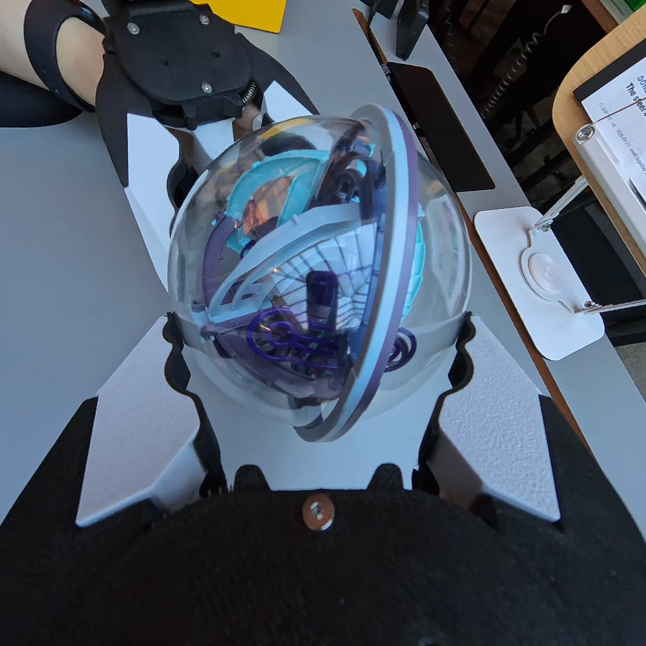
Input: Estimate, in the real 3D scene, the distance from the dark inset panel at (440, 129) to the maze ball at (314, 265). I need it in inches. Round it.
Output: The distance is about 19 inches.
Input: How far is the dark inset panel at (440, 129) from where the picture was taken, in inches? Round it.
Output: The camera is 17 inches from the dark inset panel at (440, 129).
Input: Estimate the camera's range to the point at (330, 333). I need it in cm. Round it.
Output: The point at (330, 333) sits about 10 centimetres away.
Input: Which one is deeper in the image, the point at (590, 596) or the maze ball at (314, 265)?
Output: The maze ball at (314, 265).
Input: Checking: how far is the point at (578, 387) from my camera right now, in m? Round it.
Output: 0.35 metres.
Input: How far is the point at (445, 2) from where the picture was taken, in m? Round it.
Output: Around 1.71 metres.
